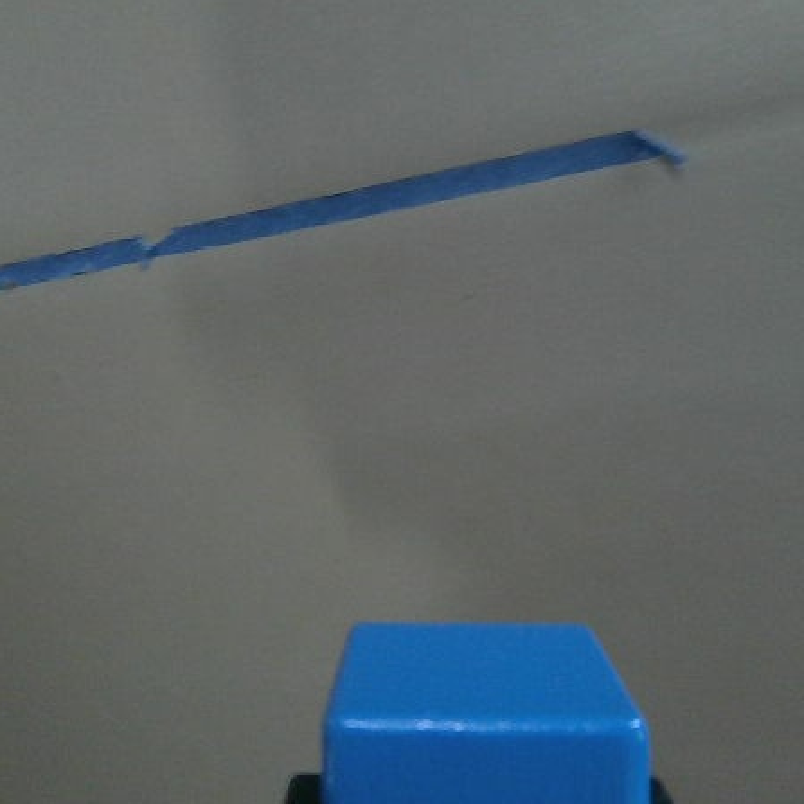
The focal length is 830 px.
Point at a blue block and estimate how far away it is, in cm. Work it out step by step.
Location: (446, 713)
Endpoints: (326, 714), (639, 714)
Apparent size = 639 - 326 = 313 px
Physical size ~ 4.5 cm
Distance = focal length * physical size / apparent size = 830 * 4.5 / 313 = 11.9 cm
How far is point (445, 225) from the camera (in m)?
0.279
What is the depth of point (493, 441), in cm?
27.7
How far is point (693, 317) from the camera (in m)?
0.259
